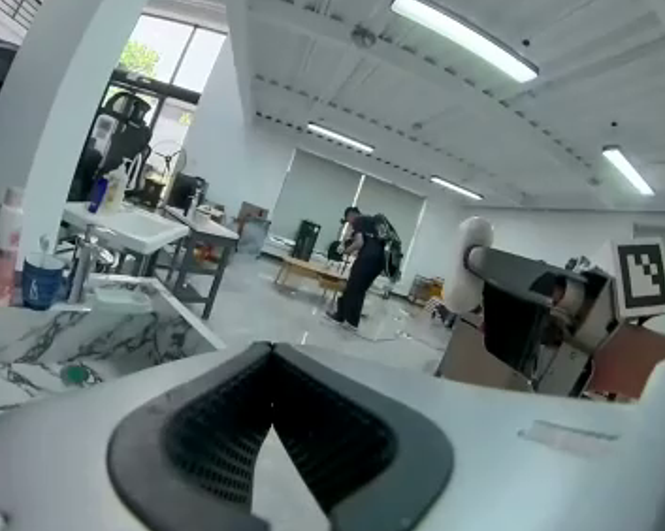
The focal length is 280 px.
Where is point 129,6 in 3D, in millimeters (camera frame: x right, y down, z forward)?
(-589, -781, 491)

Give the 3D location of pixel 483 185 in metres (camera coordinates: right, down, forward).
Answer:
(2.652, -1.279, 4.706)

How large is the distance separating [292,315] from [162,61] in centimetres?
532.0

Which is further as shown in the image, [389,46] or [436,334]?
[436,334]

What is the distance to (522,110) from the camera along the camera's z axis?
2519mm

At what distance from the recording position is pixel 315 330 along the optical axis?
10.188ft

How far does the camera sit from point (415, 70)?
2209mm

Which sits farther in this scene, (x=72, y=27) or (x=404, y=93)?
(x=404, y=93)

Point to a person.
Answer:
[362,268]

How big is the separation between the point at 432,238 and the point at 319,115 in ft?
10.291

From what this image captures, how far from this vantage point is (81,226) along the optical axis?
0.853 metres

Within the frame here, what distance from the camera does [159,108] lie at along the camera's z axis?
13.673 feet

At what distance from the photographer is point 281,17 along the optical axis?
181.2cm

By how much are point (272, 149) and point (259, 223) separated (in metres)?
1.387

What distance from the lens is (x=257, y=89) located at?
357.9 centimetres

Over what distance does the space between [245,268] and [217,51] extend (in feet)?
13.789

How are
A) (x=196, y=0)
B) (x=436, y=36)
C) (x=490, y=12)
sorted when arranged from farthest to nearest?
(x=196, y=0), (x=436, y=36), (x=490, y=12)

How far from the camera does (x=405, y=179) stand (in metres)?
5.227
